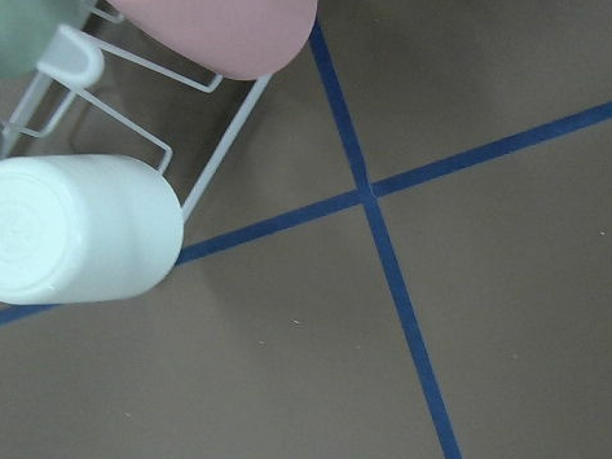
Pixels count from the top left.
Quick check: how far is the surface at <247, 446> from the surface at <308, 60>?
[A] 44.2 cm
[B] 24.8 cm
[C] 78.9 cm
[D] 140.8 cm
B

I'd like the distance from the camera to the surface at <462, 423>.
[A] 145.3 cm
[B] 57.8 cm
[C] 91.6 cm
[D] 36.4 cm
D

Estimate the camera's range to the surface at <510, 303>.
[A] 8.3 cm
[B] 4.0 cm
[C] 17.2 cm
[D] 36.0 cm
D

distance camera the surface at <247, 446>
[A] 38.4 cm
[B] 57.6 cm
A

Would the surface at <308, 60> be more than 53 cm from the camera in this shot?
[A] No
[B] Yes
A

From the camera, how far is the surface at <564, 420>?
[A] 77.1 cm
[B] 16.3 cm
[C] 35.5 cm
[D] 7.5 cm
C

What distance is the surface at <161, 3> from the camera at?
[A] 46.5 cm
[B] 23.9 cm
B

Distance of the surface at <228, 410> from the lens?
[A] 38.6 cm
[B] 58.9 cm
A

